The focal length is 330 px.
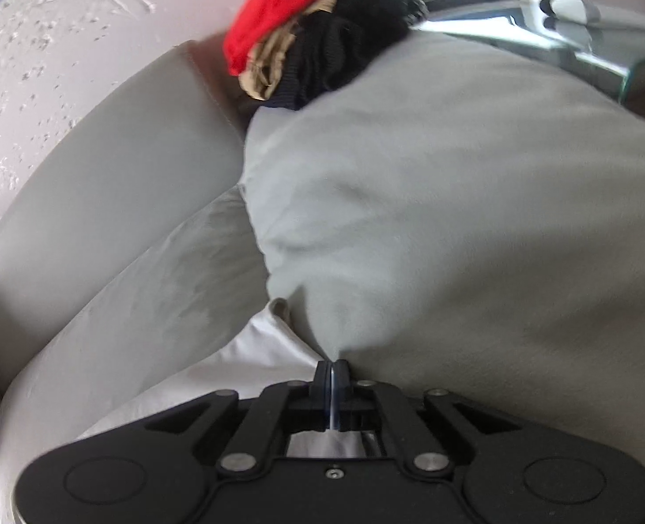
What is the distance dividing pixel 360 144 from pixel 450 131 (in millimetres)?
60

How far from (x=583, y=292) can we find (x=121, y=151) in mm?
504

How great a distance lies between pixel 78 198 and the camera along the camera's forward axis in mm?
385

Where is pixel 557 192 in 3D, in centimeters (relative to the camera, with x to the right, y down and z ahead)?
(9.0, -2.9, 10.0)

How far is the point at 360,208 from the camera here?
0.549 feet

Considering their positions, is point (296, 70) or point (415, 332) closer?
point (415, 332)

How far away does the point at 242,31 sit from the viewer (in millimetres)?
299

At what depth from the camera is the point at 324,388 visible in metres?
0.099

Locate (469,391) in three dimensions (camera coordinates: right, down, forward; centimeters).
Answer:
(4.8, 4.2, 9.4)

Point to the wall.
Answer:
(43, 51)

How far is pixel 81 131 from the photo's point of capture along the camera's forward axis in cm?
36.2

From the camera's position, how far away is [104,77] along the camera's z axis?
40.7cm

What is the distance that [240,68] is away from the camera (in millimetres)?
313

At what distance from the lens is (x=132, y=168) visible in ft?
1.273

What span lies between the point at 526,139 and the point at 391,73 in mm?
138

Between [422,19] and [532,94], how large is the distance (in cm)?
22.7

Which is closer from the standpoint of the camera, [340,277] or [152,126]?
[340,277]

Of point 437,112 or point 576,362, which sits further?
point 437,112
